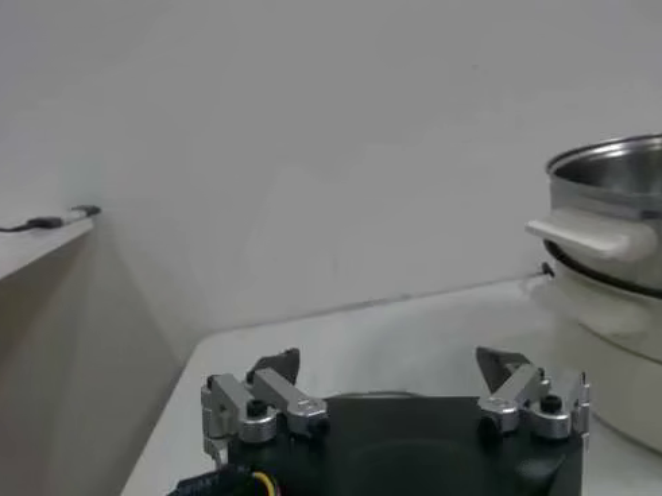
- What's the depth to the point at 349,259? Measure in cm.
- 66.9 cm.
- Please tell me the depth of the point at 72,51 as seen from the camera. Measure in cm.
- 58.2 cm.
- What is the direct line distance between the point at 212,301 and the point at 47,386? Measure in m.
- 0.301 m.
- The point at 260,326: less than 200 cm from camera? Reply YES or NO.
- YES.
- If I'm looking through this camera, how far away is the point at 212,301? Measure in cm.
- 69.0 cm.
